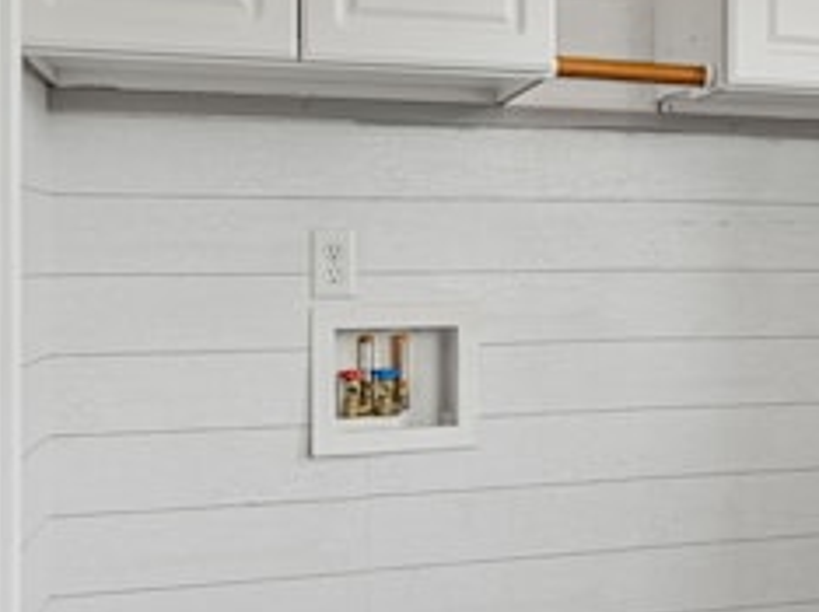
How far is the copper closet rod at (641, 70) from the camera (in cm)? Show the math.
Endpoints: (556, 66), (709, 77)
Actual span ≈ 25.4 cm
Span in pixels = √((709 − 556)² + (77 − 66)²) = 153 px
Focal length ≈ 1210 px
Distance = focal length × actual span ÷ span in pixels = 1210 × 25.4 ÷ 153 = 200.9 cm
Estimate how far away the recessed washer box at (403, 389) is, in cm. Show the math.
Endpoints: (308, 380), (477, 380)
Actual span ≈ 30.3 cm
Span in pixels = 477 − 308 = 169 px
Distance = focal length × actual span ÷ span in pixels = 1210 × 30.3 ÷ 169 = 216.9 cm
